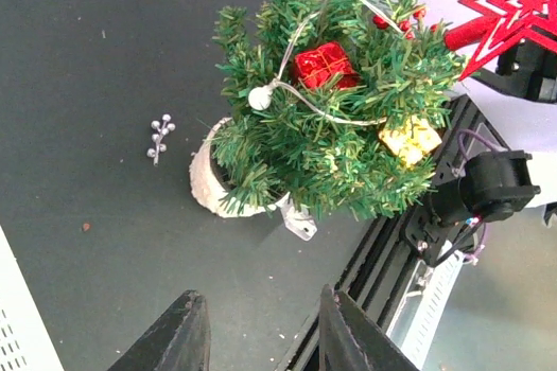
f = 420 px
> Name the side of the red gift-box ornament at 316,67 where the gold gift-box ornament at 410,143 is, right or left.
right
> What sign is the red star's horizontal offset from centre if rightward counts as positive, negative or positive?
positive
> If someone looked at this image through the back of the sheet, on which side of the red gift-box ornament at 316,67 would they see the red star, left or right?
left
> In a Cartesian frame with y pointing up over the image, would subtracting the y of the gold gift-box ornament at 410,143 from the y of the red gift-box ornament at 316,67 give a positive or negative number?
positive
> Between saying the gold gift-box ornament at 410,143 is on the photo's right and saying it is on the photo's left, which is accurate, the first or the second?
the first
